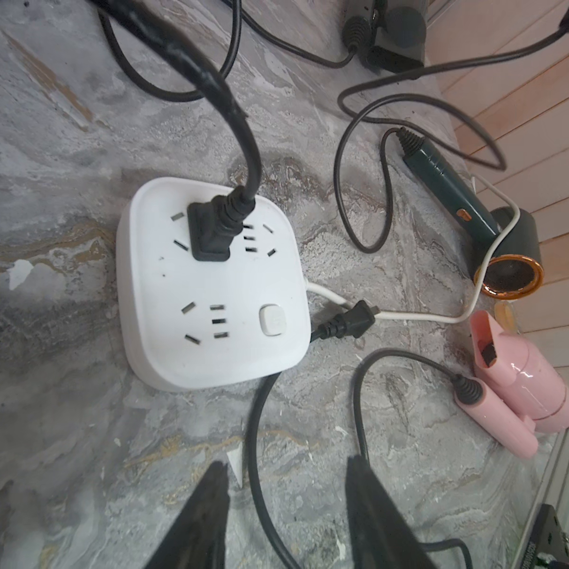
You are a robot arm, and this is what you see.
With x counting up from the image's left edge, would assigning the black plug at 351,323's x to the dark teal blow dryer at 515,265 by mistake give an x that is too large or too small? Return JSON. -> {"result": "too small"}
If the two objects switched spots, which would shift right in the camera's view, the dark teal blow dryer at 515,265 or the white power strip at 215,321? Return JSON. -> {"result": "the white power strip"}
Answer false or true: in the wrist camera view, the gripper is to the left of the black plug at 351,323. Return JSON. -> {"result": "true"}
If a cord tied at the lens exactly reached the white power strip at 215,321, would it be too short for the dark teal blow dryer at 515,265? Return JSON. -> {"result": "yes"}
If a fog effect that thickens with distance were added to this image, which of the black plug at 351,323 or the dark teal blow dryer at 515,265 would stay more clearly visible? Return JSON. -> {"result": "the black plug"}
